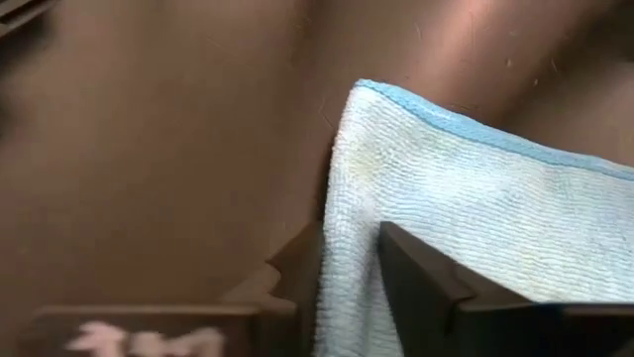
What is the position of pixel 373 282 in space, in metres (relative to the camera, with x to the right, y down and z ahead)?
(0.018, 0.033, 0.104)

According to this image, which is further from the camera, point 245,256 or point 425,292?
point 245,256

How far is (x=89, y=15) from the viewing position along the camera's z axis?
113mm

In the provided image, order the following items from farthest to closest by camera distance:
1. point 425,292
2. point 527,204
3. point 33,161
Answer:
point 527,204 → point 33,161 → point 425,292

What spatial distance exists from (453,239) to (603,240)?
7.4cm

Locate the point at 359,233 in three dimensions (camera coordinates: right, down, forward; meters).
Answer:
(0.013, 0.017, 0.104)

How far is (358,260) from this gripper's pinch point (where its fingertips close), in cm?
1.1

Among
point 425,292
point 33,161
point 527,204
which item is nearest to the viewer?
point 425,292

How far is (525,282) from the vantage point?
119mm

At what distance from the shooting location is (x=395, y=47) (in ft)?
0.477

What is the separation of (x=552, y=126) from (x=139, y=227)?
6.90 inches

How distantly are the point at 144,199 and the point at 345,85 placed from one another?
0.083 m

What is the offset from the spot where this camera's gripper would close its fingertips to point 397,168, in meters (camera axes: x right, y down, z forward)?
(0.019, -0.023, 0.013)

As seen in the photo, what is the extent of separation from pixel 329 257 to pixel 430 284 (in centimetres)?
3.7

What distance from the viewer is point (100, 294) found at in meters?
0.081

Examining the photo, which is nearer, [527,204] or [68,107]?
[68,107]

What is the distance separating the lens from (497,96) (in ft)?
0.487

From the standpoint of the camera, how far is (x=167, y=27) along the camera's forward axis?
4.70 inches

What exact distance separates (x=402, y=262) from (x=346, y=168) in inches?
1.66

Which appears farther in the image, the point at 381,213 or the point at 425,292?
the point at 381,213

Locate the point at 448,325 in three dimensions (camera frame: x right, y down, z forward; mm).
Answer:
(24, 27, 60)

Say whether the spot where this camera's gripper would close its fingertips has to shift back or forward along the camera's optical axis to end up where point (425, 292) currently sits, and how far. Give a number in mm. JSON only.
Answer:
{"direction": "back", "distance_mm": 40}

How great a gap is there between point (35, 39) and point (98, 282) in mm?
84

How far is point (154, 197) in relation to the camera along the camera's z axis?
3.70 inches

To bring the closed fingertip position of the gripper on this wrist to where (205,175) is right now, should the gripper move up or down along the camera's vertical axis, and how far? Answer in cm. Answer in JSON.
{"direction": "up", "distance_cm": 2.0}

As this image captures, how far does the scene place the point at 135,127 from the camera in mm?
101

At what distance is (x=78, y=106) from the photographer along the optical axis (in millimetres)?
99
